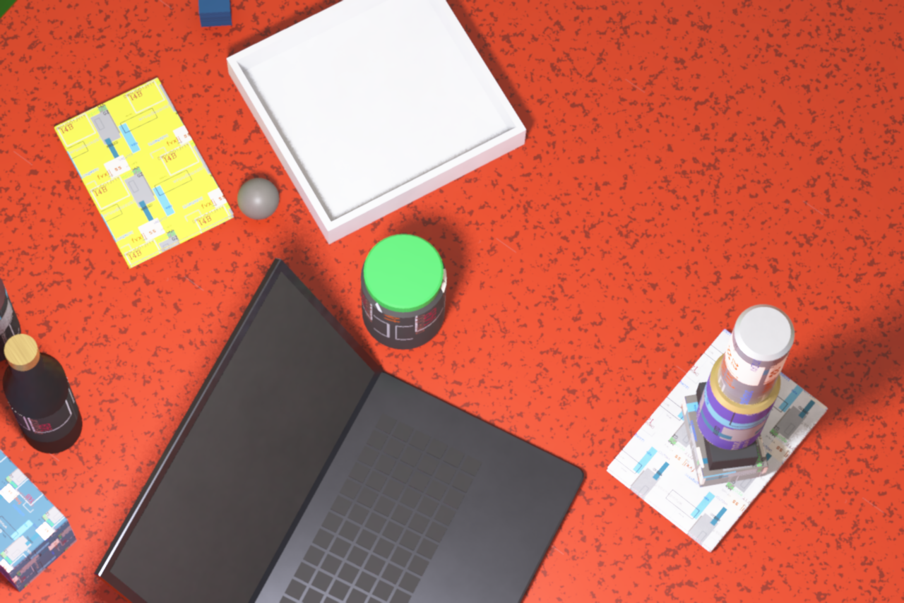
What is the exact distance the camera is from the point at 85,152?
2657 millimetres

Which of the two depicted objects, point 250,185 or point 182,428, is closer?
point 182,428

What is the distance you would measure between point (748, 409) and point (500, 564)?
308 millimetres

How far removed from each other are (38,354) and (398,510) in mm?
401

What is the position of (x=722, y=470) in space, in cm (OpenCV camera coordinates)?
(26.4, 16.5, 251.5)

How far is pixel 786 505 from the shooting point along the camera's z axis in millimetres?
2553

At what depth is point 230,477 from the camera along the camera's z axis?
2.429 m

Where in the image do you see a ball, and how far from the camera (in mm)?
[258,198], 2609 mm

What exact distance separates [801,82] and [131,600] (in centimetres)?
90.6

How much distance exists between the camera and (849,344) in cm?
261.2

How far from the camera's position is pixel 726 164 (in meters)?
2.678

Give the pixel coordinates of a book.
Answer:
(143, 172)

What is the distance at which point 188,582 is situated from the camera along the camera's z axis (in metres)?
2.412

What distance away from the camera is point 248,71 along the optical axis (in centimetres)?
270.0

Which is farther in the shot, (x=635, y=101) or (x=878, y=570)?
(x=635, y=101)

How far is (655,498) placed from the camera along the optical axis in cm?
254.1

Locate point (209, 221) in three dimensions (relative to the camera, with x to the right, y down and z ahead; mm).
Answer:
(-248, -82, 2634)

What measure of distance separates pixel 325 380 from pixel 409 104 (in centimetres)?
34.5

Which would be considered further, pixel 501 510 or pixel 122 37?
pixel 122 37
